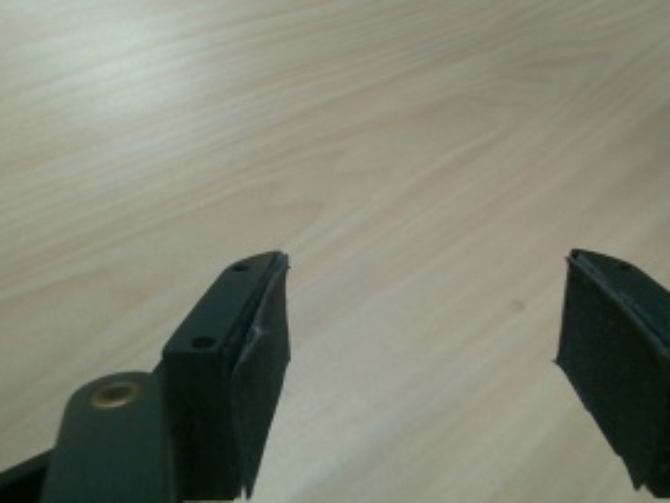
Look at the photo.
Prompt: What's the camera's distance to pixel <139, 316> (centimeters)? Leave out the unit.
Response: 20.0

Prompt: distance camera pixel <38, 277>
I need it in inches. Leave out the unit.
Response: 8.1

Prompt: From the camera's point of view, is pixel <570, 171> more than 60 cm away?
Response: no

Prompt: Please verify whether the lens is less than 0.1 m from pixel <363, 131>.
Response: no

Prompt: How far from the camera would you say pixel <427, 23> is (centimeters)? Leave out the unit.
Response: 33.5

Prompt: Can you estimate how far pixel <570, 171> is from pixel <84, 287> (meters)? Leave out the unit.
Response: 0.233

